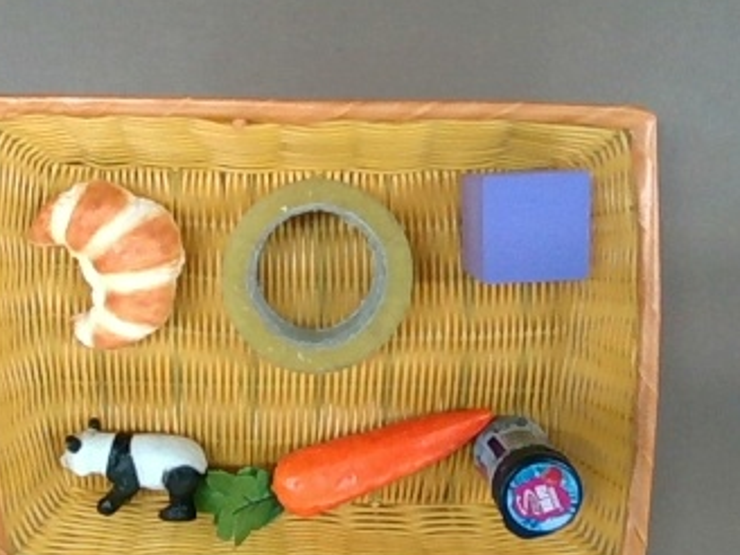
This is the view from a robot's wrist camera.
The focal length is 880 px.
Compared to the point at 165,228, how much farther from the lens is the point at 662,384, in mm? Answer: Close to 79 mm.
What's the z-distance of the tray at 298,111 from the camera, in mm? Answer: About 485 mm.
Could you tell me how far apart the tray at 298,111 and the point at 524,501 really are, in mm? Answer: Somewhere around 251 mm.
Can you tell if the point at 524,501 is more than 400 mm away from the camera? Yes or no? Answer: Yes
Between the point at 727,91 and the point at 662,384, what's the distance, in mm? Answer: My estimate is 190 mm.
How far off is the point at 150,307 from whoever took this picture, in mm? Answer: Roughly 505 mm.
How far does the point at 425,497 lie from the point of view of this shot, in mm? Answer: 570 mm or so.
